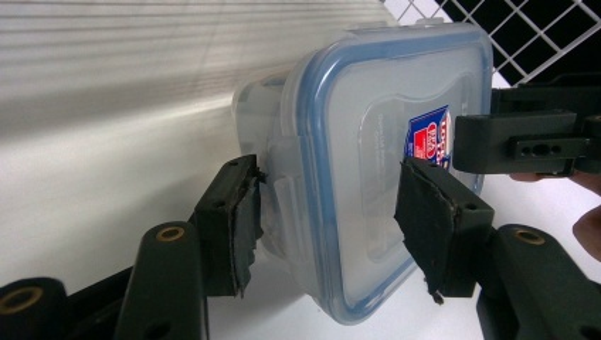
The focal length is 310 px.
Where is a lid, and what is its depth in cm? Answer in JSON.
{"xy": [379, 92], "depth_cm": 9.7}
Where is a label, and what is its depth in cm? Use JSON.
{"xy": [428, 133], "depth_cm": 13.2}
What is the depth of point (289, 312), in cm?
14.1
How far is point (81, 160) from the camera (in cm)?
12.1
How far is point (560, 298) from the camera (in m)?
0.050
